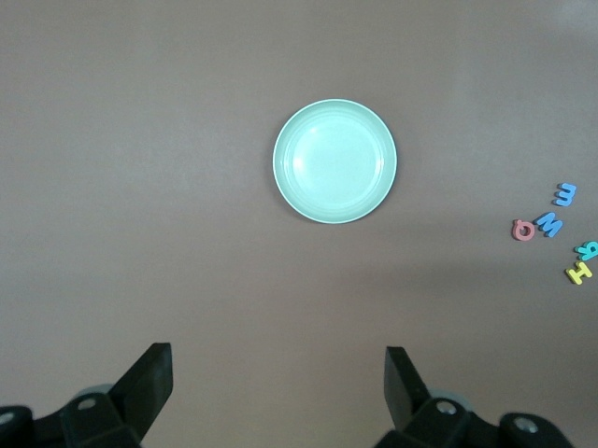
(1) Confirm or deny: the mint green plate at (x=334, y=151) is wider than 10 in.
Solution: No
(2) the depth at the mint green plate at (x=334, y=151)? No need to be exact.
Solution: 24 in
